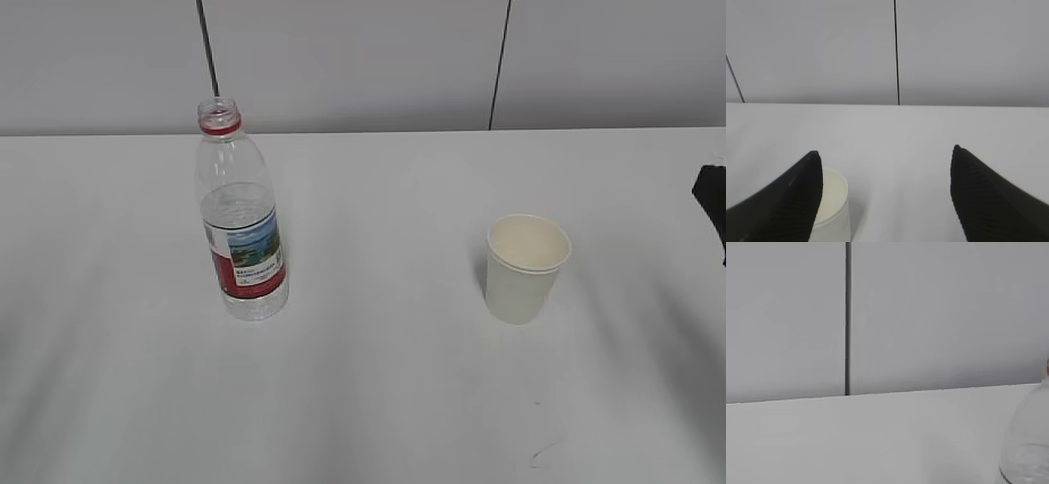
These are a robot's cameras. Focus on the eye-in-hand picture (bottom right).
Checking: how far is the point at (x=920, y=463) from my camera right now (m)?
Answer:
The depth is 0.523 m.
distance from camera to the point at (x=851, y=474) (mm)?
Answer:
I'd say 502 mm.
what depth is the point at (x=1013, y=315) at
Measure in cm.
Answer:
Estimated at 70.5 cm.
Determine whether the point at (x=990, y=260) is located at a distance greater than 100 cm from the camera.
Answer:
No
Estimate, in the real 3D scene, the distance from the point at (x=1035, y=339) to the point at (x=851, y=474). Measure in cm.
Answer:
My estimate is 36.4 cm.
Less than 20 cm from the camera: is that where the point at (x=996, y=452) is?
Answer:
No
